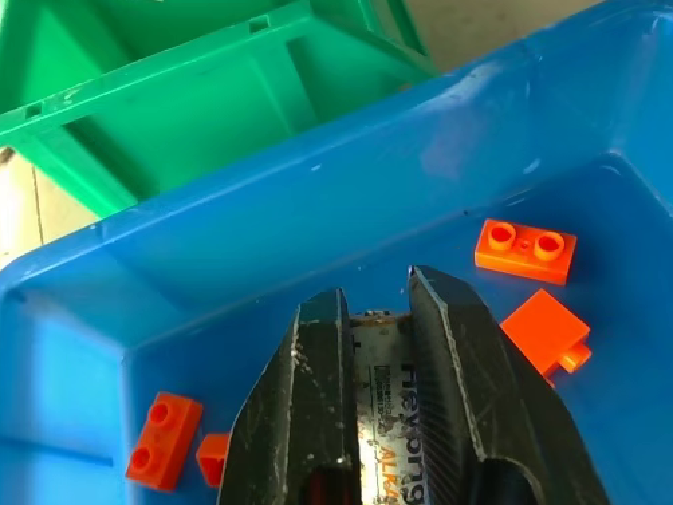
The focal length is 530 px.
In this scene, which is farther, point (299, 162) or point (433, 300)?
point (299, 162)

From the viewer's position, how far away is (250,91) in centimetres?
18.5

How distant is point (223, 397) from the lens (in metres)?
0.189

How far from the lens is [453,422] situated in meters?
0.062

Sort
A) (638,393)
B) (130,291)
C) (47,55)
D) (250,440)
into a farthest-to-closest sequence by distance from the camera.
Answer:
(47,55)
(130,291)
(638,393)
(250,440)

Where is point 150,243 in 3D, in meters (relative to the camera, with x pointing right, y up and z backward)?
(-0.059, 0.003, -0.167)

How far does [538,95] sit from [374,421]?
12.2 centimetres

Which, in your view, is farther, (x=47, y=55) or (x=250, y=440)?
(x=47, y=55)

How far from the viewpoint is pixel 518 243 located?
0.582 feet

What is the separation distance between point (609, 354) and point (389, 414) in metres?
0.104

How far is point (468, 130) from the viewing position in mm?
167

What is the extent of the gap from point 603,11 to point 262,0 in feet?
0.537

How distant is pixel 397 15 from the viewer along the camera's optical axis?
21.8 centimetres

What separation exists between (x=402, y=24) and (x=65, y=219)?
180mm

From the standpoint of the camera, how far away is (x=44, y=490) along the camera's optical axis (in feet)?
0.483

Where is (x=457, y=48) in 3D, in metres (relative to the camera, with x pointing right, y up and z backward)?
(0.055, 0.093, -0.246)

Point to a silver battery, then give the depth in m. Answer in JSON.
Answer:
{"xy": [385, 476], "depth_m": 0.086}

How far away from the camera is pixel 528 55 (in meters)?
0.155
